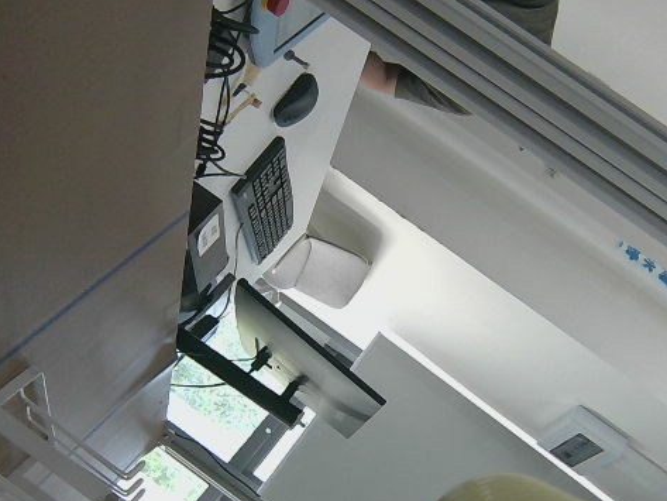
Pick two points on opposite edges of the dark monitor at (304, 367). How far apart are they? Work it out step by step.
True size ~ 31.5 cm
Endpoints: (236, 308), (366, 421)
Size in pixels = sqrt((366 - 236)**2 + (421 - 308)**2) = 172 px
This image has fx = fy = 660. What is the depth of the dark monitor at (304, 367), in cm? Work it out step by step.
Distance from the camera = focal length * true size / size in pixels = 660 * 31.5 / 172 = 120.9 cm
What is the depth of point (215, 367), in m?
1.28
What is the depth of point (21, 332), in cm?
65.1
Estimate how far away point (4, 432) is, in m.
0.67
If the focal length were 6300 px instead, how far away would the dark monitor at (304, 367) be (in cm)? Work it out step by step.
Distance from the camera = focal length * true size / size in pixels = 6300 * 31.5 / 172 = 1153.8 cm
